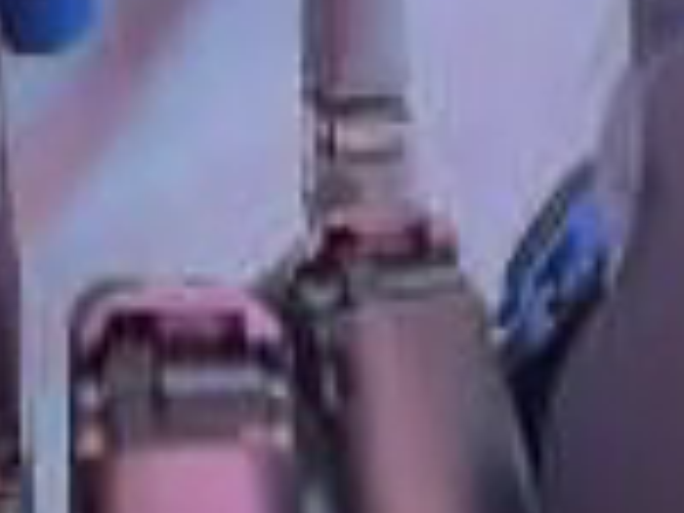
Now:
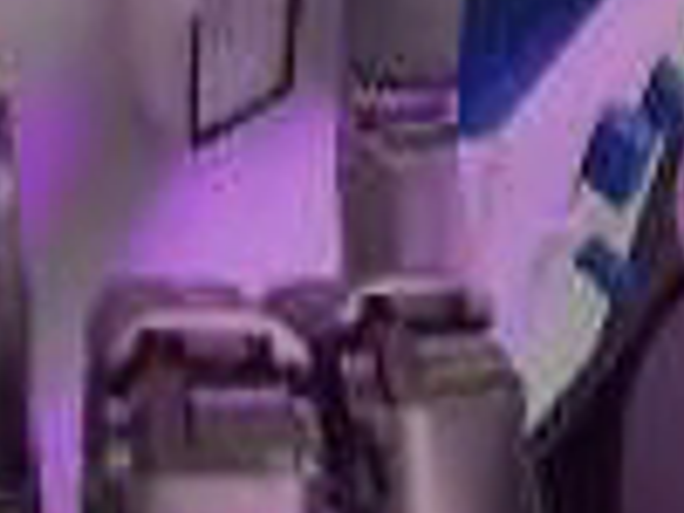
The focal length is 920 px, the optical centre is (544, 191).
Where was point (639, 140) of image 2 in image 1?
out of view
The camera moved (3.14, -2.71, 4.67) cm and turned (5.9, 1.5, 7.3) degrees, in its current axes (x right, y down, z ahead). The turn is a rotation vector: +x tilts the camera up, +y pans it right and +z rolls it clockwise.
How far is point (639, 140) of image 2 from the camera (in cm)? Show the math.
Same point in image 1: out of view, so can't triangulate
Depth ≈ 28.1 cm
